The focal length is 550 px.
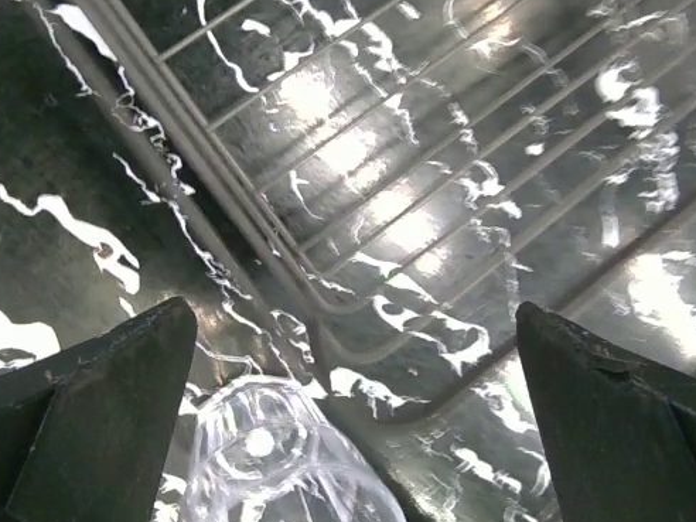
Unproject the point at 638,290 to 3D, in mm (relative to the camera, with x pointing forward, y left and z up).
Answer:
(323, -174, -18)

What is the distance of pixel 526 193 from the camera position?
283mm

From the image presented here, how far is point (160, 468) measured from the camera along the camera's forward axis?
128 mm

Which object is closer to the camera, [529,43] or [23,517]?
[23,517]

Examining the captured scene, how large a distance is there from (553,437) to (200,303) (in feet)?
0.558

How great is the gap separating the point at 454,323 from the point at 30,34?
0.227 m

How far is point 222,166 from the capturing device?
0.776 feet

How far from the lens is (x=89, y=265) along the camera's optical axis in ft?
0.759

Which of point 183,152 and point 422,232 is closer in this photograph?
point 183,152

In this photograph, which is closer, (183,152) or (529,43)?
(183,152)

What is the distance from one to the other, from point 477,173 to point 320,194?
0.081m

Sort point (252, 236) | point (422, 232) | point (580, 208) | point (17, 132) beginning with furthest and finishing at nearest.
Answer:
point (580, 208), point (422, 232), point (252, 236), point (17, 132)

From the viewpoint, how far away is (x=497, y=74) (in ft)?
0.858

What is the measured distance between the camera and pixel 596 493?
0.333ft

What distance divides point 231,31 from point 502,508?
0.303m

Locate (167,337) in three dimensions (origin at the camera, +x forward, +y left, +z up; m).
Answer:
(0.130, 0.042, -0.018)

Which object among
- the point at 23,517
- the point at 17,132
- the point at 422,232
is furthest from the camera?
the point at 422,232

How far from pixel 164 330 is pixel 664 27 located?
0.972 feet

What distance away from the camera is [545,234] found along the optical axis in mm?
293

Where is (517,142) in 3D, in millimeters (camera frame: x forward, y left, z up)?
(274, -86, 60)

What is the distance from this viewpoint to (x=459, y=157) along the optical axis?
267 millimetres

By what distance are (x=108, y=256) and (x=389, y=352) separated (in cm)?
14.0

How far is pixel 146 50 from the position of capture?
21.7 centimetres
